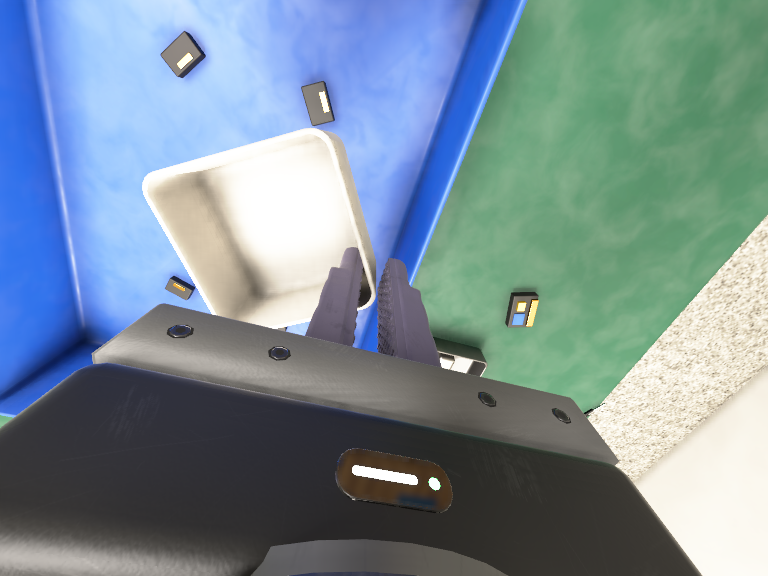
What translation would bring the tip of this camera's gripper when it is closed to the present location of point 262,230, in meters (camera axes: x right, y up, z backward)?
(-0.069, 0.026, -0.006)

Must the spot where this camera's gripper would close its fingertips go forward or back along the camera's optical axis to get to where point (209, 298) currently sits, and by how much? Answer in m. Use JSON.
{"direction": "back", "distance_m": 0.024}

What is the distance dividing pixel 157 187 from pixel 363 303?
0.369 feet

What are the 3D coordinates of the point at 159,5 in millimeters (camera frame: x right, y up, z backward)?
(-203, 256, -272)

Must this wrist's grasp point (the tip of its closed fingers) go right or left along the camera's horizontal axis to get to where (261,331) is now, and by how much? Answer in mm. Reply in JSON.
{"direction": "left", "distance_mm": 21}

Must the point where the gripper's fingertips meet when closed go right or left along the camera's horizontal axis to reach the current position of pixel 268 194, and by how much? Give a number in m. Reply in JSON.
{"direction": "left", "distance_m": 0.062}

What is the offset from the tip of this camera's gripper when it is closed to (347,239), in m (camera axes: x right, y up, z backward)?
(-0.016, 0.021, -0.010)

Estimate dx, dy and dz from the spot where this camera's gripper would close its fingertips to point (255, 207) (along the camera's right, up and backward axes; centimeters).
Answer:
(-7.1, 3.9, 0.0)

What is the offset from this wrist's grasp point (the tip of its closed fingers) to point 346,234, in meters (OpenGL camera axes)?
(-0.016, 0.024, -0.008)

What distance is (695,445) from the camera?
161.5cm

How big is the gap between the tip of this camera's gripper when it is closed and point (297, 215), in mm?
58

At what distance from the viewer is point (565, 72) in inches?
11.92

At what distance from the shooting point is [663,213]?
1.212ft

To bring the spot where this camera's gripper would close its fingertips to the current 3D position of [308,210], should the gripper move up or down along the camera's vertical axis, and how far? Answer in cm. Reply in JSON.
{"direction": "up", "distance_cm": 3.8}

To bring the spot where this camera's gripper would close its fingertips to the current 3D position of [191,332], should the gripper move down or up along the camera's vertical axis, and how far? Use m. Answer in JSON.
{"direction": "down", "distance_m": 0.020}

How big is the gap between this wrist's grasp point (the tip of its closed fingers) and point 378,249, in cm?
20.0

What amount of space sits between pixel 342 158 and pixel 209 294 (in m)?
0.100

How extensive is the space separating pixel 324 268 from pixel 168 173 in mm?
97

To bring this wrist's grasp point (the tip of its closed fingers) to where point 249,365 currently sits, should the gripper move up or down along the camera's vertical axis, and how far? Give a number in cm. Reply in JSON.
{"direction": "down", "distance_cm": 2.6}

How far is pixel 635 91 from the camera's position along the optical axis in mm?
311
